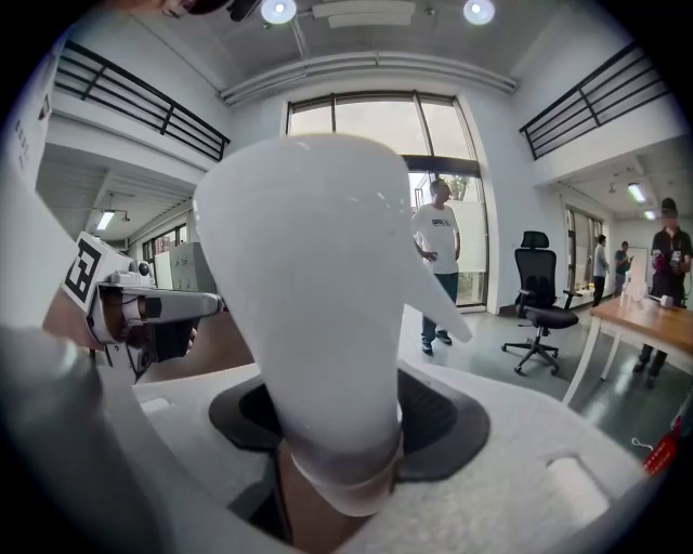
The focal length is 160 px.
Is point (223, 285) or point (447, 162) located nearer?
point (223, 285)

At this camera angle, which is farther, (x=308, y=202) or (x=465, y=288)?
(x=465, y=288)

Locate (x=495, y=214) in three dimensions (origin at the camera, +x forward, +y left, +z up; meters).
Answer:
(2.020, -2.370, 1.048)

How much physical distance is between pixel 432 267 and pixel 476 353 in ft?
3.869

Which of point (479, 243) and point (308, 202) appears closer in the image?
point (308, 202)

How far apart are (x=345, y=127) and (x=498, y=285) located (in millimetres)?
3773

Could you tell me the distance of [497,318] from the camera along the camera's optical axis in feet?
6.871

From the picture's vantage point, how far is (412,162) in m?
2.235

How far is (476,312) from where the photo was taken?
8.122ft

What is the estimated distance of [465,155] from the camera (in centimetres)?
220.5

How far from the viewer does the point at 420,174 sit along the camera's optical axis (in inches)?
91.04

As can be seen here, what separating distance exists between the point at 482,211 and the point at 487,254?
762 millimetres

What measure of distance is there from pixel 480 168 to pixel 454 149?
57.5cm

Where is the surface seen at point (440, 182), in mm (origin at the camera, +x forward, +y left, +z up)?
(1389, -926, 983)

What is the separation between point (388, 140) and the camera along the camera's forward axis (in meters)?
2.298

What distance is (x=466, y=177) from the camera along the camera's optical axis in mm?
2239

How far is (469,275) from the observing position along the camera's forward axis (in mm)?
2513
